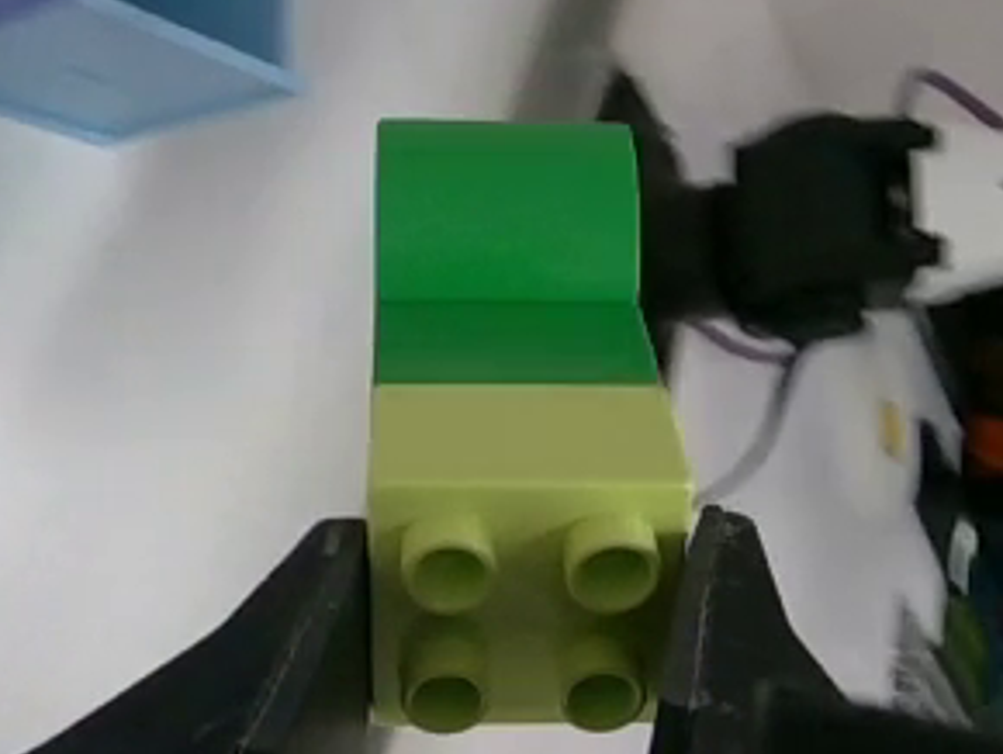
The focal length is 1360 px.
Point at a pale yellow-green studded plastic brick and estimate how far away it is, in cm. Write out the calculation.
Position in the image: (527, 503)
Opposite edges: (530, 385), (530, 721)
Size in pixels = 721 - 385 = 336 px
Real size ≈ 3.5 cm
Depth = focal length · real size / size in pixels = 1360 · 3.5 / 336 = 14.2 cm
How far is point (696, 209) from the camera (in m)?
0.586
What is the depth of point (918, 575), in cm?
102.5
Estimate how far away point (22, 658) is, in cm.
35.0
